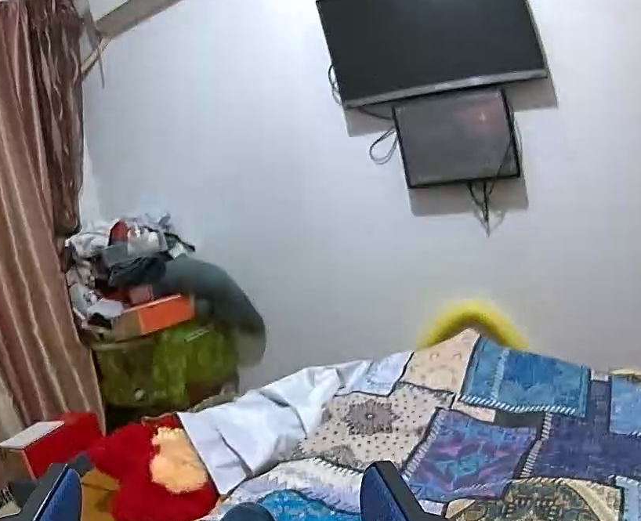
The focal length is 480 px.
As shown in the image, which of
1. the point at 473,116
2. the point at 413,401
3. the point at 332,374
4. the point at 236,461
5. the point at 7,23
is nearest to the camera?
the point at 236,461

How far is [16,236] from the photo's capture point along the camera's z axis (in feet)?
5.601

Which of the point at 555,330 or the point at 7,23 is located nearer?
the point at 555,330

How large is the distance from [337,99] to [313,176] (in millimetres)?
317

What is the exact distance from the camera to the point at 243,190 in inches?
78.10

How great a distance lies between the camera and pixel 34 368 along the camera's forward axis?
1.667 m

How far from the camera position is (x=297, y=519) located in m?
0.616

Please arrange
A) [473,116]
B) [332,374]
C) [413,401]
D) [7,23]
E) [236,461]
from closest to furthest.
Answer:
[236,461]
[413,401]
[332,374]
[473,116]
[7,23]

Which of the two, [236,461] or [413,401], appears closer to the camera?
[236,461]

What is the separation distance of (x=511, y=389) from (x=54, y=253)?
183.9 centimetres

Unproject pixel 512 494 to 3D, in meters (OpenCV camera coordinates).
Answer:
(0.265, 0.285, 0.538)

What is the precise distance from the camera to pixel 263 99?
1878 mm

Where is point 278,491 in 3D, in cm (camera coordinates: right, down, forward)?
(-5.4, 34.7, 66.7)

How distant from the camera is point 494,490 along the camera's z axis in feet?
1.841

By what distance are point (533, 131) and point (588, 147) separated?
20.2cm

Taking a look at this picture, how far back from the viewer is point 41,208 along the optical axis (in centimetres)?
185.6

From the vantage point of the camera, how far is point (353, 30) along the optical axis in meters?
1.625

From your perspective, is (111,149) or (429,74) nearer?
(429,74)

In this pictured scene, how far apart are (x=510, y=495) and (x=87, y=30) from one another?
265.7 cm

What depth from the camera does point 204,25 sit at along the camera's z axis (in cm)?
192.1

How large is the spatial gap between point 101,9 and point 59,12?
0.302 meters

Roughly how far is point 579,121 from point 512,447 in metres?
1.198

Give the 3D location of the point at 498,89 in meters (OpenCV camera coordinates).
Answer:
(0.613, -0.580, 1.472)
